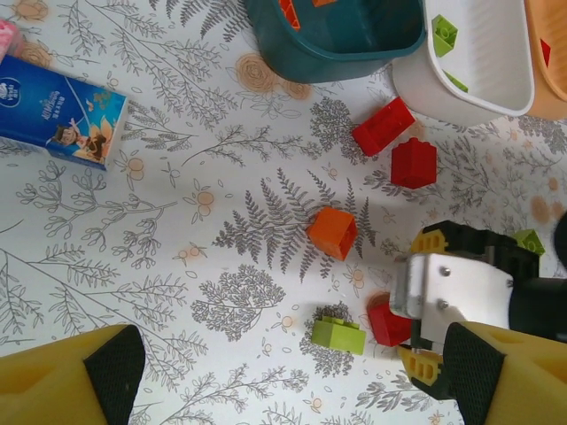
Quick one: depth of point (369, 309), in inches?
12.6 inches
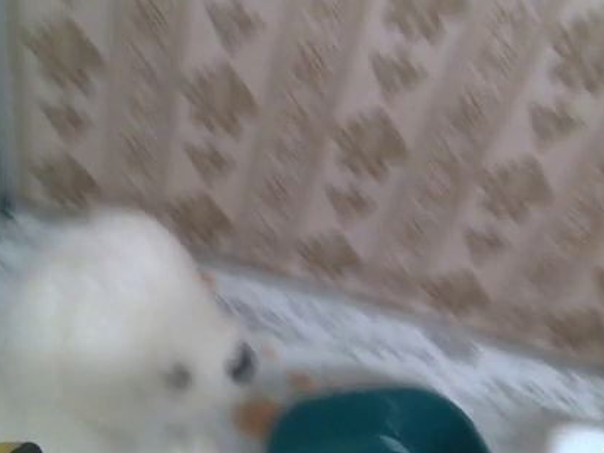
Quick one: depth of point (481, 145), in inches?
20.0 inches
